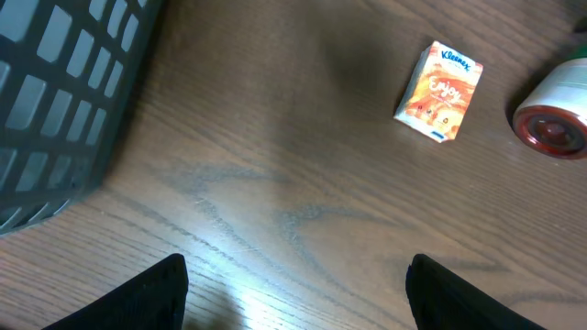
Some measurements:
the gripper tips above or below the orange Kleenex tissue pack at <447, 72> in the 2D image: below
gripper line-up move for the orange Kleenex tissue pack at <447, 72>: 12.9 cm to the right; 3.2 cm up
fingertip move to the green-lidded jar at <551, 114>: 20.7 cm to the right; 0.5 cm up; 16.2 cm forward
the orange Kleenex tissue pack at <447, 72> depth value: 25.2 cm
